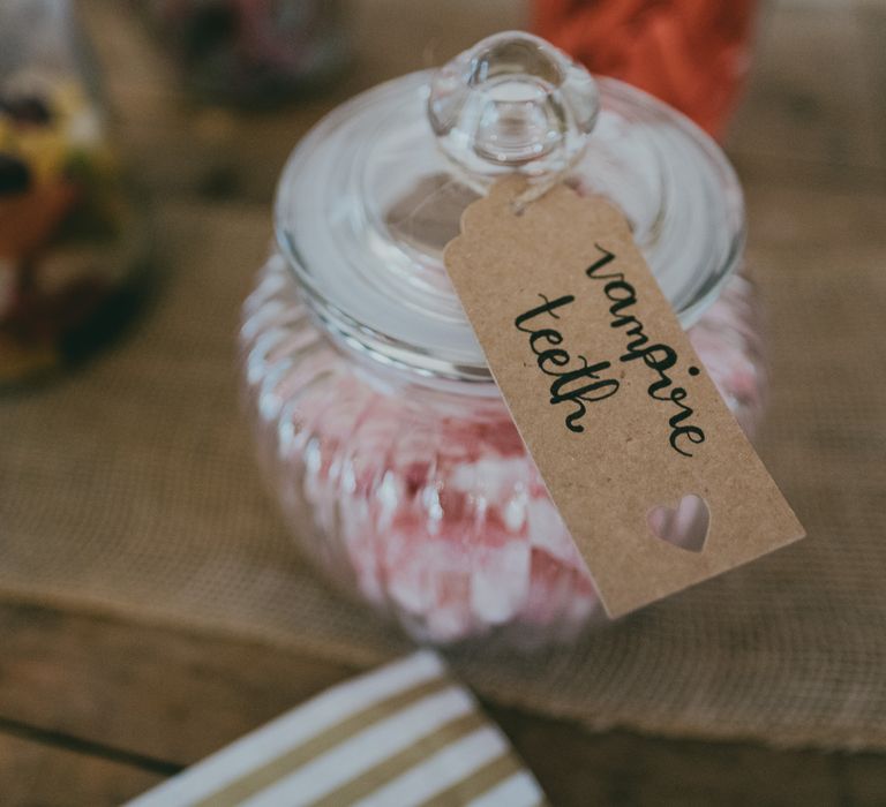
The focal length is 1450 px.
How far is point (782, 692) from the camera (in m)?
0.36
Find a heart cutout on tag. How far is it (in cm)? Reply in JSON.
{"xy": [682, 522], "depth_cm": 33.1}
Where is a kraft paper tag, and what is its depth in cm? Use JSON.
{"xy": [612, 397], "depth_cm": 28.2}
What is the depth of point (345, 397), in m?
0.33
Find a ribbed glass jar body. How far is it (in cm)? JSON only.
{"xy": [434, 472], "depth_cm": 32.2}
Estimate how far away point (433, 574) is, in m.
0.33
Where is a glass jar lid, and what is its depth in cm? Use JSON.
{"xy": [449, 160], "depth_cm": 30.9}
